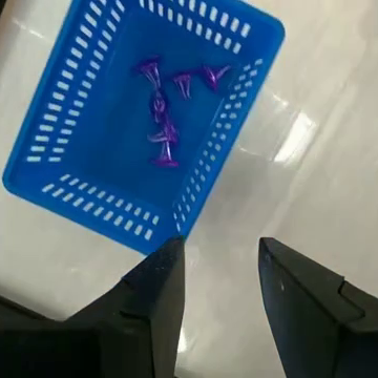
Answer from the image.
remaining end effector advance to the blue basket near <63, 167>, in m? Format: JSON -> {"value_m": 0.136}
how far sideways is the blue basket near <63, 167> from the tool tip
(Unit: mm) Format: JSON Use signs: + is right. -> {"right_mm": -102}
